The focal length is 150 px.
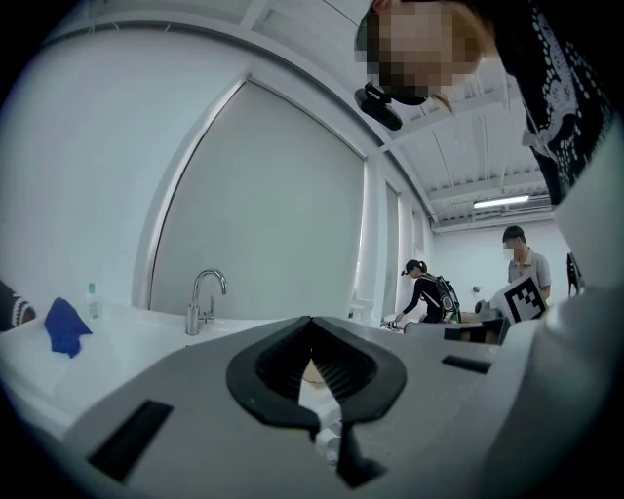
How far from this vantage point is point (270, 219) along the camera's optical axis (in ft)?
2.896

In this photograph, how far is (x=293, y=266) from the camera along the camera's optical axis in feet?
3.181

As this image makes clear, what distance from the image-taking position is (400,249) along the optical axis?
206.9 centimetres

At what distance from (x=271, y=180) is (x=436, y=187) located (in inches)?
122.82

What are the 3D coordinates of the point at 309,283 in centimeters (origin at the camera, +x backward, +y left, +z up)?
(-104.7, 0.9, -25.0)

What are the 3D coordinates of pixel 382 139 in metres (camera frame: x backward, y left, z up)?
(-1.459, -0.882, 1.339)

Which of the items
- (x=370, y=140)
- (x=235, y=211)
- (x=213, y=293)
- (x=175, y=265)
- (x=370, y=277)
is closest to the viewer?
(x=175, y=265)

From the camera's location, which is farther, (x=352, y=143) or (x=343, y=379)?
(x=352, y=143)

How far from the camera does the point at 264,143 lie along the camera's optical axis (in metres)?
0.870

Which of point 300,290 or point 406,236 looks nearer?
point 300,290

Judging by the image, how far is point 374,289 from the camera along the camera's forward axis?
1.282 metres

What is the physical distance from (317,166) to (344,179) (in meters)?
0.353

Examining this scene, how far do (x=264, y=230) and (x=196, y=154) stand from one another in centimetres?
60.3

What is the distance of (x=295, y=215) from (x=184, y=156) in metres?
0.758

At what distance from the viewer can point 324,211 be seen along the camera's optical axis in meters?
1.166

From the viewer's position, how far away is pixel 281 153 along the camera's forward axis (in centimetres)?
94.9

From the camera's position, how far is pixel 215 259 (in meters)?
0.682

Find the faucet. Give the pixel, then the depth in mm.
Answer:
(192,319), 418 mm
